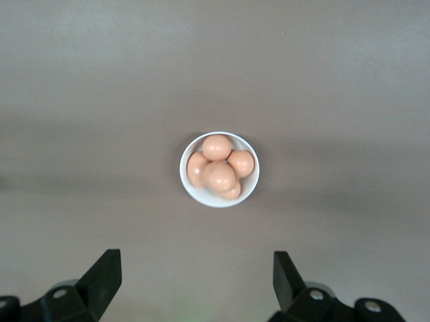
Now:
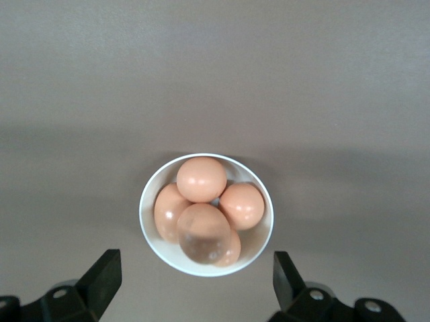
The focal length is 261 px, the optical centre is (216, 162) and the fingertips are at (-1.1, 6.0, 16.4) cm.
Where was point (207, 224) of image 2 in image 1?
[221, 171]
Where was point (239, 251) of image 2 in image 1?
[239, 191]
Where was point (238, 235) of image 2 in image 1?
[238, 181]
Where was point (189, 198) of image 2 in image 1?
[209, 158]
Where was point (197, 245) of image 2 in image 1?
[216, 183]
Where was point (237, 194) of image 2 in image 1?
[238, 155]
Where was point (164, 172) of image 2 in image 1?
[193, 144]
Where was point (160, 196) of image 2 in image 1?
[190, 160]
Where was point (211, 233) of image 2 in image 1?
[223, 176]
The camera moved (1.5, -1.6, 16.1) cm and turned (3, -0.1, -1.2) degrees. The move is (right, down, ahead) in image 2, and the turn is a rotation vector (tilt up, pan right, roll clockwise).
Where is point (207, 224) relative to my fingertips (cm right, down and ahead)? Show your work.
In image 1: (221, 171)
Lens distortion: small
Corrected for the turn = (221, 171) rotated by (-3, 0.1, 1.2) degrees = (221, 185)
Shift in y = 185 - 224 = -39 px
Pixels from centre = 185 - 162 = 23 px
Depth = (focal length * move down - pixels from centre * move ahead) / shift = (261 * (-1.6) - 23 * 16.1) / (-39) = (-417.6 - 370.3) / (-39) = -787.9 / (-39) = 20.2 cm
Right of the camera = (x - centre x) * depth / focal length = (207 - 216) * 20.2 / 261 = -0.7 cm
Down from the camera = (y - centre y) * depth / focal length = (224 - 162) * 20.2 / 261 = 4.8 cm
Offset = (right, down, depth) - fingertips = (-0.7, 4.8, 20.2) - (-1.1, 6.0, 16.4) = (0.4, -1.2, 3.8) cm
Between the fingers? no
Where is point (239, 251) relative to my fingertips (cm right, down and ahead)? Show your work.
In image 1: (239, 191)
Lens distortion: small
Corrected for the turn = (239, 191) rotated by (-3, 0.1, 1.2) degrees = (239, 205)
Shift in y = 205 - 251 = -46 px
Pixels from centre = 205 - 162 = 43 px
Depth = (focal length * move down - pixels from centre * move ahead) / shift = (261 * (-1.6) - 43 * 16.1) / (-46) = (-417.6 - 692.3) / (-46) = -1109.9 / (-46) = 24.1 cm
Right of the camera = (x - centre x) * depth / focal length = (239 - 216) * 24.1 / 261 = 2.1 cm
Down from the camera = (y - centre y) * depth / focal length = (251 - 162) * 24.1 / 261 = 8.2 cm
Offset = (right, down, depth) - fingertips = (2.1, 8.2, 24.1) - (-1.1, 6.0, 16.4) = (3.2, 2.2, 7.7) cm
Between the fingers? no
